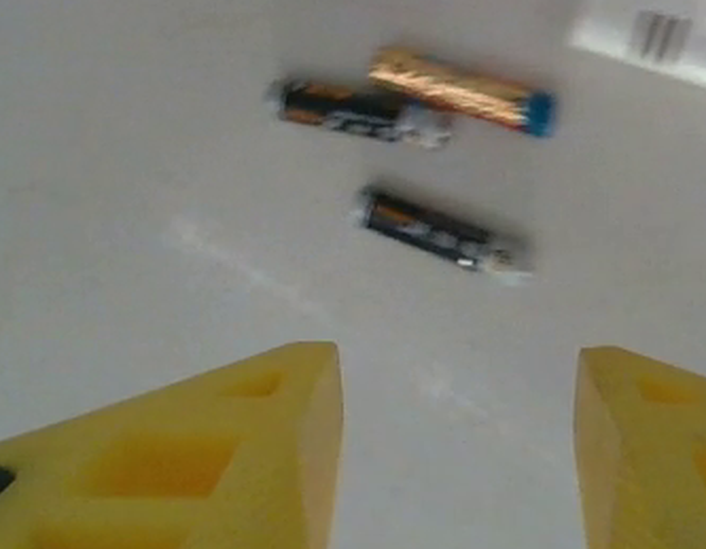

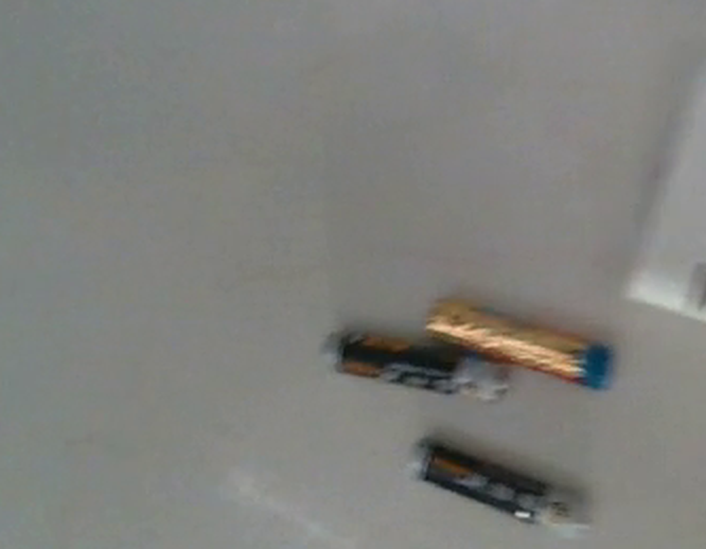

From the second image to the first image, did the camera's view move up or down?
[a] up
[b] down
b
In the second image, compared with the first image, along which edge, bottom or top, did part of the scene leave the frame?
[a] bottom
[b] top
a
